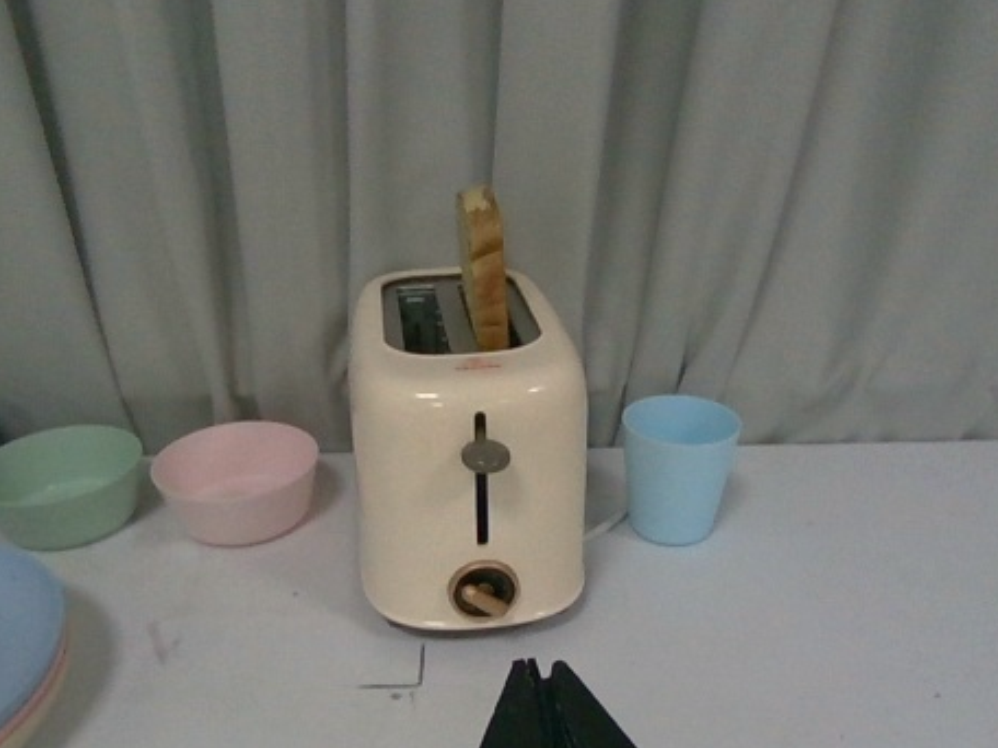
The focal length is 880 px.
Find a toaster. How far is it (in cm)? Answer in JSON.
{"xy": [465, 434], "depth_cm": 44.0}
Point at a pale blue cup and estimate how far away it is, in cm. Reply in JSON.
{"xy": [692, 423], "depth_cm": 59.9}
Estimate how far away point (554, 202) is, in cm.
57.7
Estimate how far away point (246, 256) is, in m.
0.604
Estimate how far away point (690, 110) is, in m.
0.550
